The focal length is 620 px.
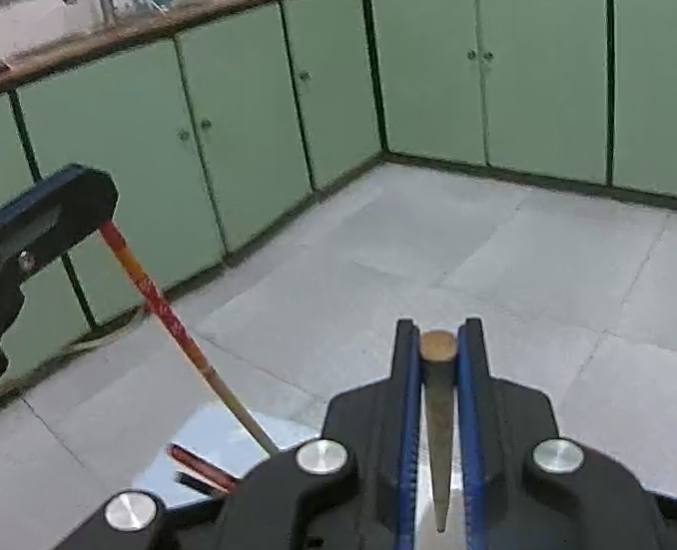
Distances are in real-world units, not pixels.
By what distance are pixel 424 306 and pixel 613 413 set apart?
1.963ft

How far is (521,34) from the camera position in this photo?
1.81m

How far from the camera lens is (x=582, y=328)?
4.619 feet

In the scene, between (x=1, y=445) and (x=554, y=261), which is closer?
(x=1, y=445)

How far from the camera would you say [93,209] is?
0.18m

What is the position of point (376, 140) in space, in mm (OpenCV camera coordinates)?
(150, -537, 2404)

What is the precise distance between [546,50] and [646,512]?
77.46 inches

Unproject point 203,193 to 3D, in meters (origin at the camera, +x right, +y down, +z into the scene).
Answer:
(-0.409, -0.236, 1.799)

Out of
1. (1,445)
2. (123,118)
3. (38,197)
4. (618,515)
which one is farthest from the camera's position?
(123,118)

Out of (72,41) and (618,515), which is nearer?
(618,515)

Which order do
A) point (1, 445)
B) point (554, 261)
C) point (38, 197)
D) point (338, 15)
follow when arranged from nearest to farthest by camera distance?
point (38, 197) → point (1, 445) → point (554, 261) → point (338, 15)

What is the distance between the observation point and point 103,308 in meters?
1.67

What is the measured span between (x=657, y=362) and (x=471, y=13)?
51.26 inches

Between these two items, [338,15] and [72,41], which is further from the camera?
[338,15]

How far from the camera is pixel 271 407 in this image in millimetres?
1392

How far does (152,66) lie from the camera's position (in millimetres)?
1555

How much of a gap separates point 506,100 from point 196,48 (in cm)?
105.3

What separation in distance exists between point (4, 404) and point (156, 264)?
0.62m

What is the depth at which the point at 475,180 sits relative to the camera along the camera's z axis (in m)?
2.21

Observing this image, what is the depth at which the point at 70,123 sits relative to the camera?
56.71 inches

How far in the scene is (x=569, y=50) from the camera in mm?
1730

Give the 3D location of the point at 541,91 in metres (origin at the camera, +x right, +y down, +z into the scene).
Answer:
(0.666, -0.603, 1.876)

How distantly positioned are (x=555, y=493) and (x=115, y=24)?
6.696ft
